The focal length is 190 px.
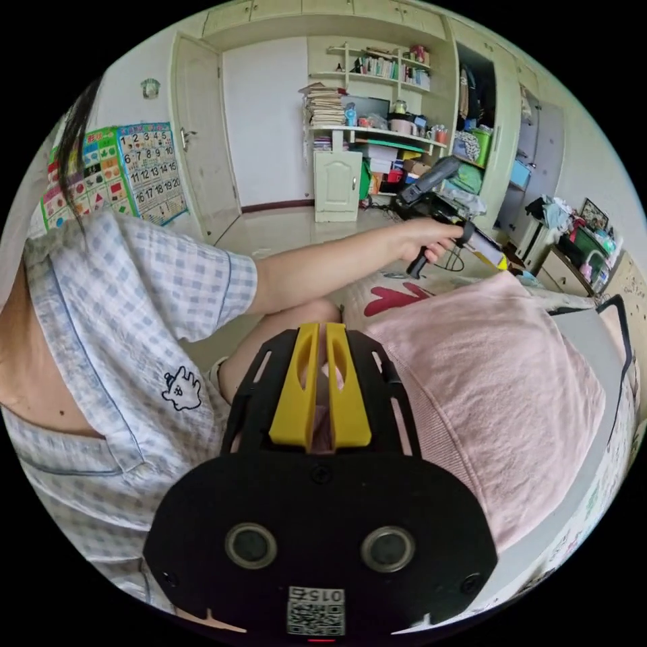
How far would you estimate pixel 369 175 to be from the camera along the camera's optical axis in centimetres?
149.8

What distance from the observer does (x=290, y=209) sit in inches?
79.11

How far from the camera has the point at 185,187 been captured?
0.897m

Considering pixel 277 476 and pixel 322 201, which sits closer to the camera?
pixel 277 476

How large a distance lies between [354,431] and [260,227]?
204.8 centimetres

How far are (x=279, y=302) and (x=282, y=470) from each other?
0.830 ft

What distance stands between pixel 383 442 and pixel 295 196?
8.115 feet

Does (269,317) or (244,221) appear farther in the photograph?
(244,221)

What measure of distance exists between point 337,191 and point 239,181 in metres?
1.201

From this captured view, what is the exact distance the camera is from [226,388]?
1.043ft

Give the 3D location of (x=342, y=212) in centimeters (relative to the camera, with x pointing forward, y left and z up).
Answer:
(168.4, -18.2, 112.0)

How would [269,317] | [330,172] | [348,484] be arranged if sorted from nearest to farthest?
[348,484] < [269,317] < [330,172]

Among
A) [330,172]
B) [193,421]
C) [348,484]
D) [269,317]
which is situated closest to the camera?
[348,484]

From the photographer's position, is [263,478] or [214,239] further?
[214,239]

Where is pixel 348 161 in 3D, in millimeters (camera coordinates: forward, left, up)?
(1261, -211, 1414)

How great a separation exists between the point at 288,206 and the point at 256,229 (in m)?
0.649

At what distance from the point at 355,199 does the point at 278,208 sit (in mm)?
1018

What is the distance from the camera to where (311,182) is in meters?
1.810

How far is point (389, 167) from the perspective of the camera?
4.806 feet

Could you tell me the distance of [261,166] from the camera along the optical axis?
158.5cm

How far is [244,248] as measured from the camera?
1.415m

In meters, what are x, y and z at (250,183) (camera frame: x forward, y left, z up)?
(1.730, 0.860, 1.639)

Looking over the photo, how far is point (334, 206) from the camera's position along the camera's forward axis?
161.3cm
